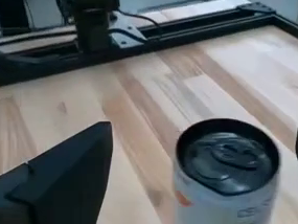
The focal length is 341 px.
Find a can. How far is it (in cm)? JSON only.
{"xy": [225, 193], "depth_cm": 15.4}
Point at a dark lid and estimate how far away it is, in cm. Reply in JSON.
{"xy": [230, 154], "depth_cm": 16.9}
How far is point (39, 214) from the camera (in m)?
0.061
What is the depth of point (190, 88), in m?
0.508
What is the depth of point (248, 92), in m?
0.497
